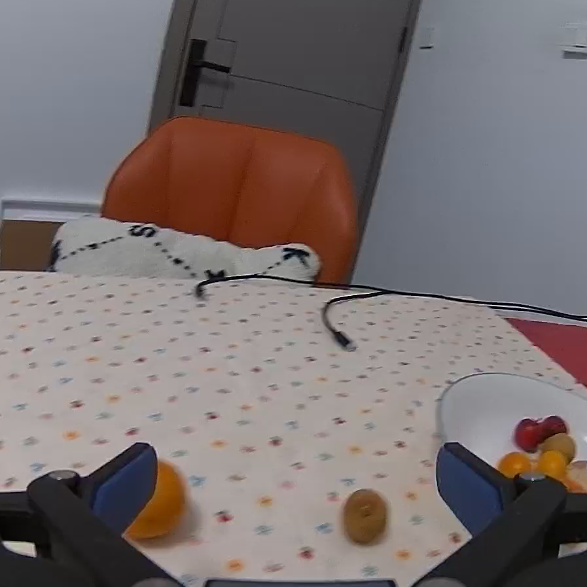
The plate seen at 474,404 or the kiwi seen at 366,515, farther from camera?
The plate.

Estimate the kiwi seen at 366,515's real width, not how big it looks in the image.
24 mm.

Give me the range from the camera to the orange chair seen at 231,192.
907 mm.

